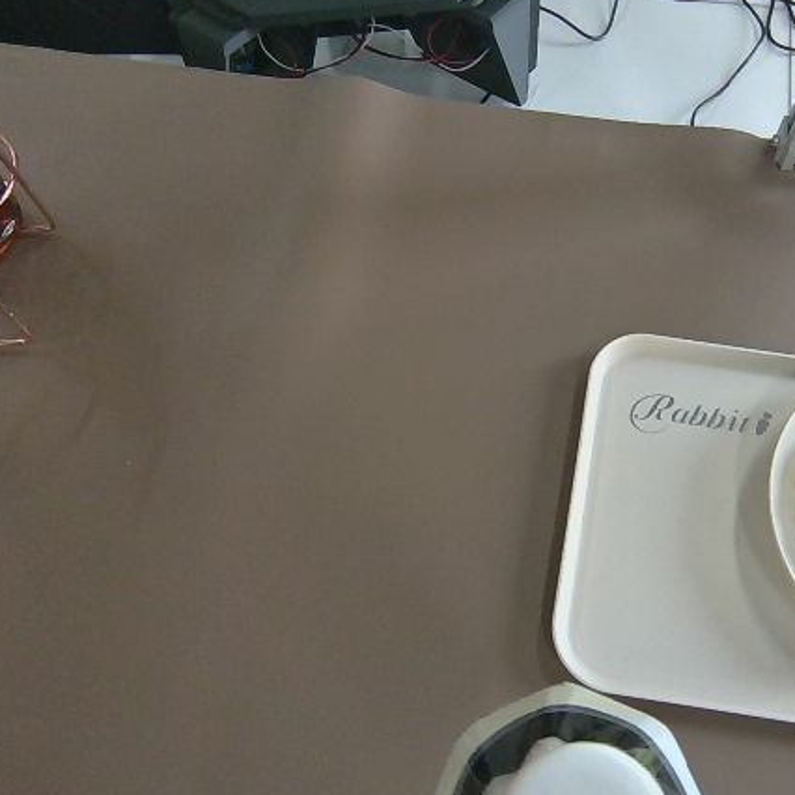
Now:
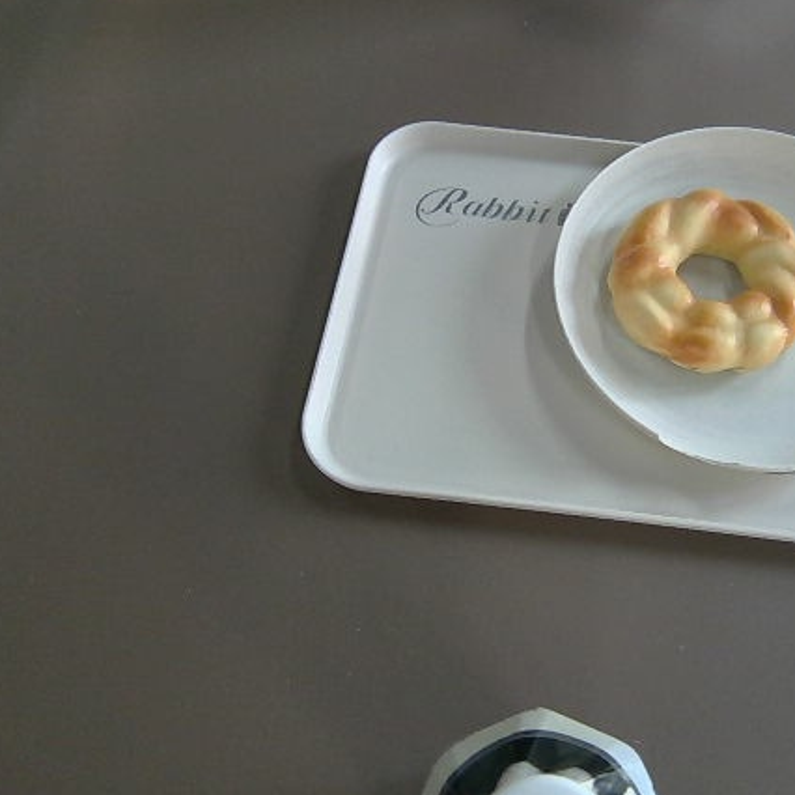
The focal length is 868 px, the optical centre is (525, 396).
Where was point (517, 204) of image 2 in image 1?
[719, 412]
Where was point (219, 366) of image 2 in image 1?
[471, 563]
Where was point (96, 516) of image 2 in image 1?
[380, 702]
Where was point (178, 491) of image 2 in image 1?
[447, 682]
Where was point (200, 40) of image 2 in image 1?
[427, 235]
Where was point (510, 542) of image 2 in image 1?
[733, 741]
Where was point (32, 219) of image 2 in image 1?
[297, 412]
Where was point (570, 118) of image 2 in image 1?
[760, 325]
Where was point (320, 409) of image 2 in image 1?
[564, 609]
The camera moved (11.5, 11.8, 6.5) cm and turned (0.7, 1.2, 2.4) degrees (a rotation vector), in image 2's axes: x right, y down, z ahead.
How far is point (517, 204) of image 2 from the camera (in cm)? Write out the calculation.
Same point in image 1: (719, 412)
Lens distortion: small
With the camera's turn undone = (719, 412) rotated by (-0.7, -1.2, -2.4) degrees = (701, 415)
Disparity in y = 415 − 204 = 211 px
Pixels from centre = 415 − 396 = 19 px
Depth = (focal length × move down − pixels from centre × move ahead) ÷ disparity = (868 × 11.8 − 19 × 6.5) ÷ 211 = (10242.4 − 123.5) ÷ 211 = 10118.9 ÷ 211 = 48.0 cm
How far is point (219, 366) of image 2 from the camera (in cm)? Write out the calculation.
Same point in image 1: (471, 563)
Lens distortion: small
With the camera's turn undone = (471, 563) rotated by (-0.7, -1.2, -2.4) degrees = (460, 577)
Disparity in x = 460 − 219 = 241 px
Pixels from centre = 460 − 525 = -65 px
Depth = (focal length × move right − pixels from centre × move ahead) ÷ disparity = (868 × 11.5 − (-65) × 6.5) ÷ 241 = (9982 − (-422.5)) ÷ 241 = 10404.5 ÷ 241 = 43.2 cm
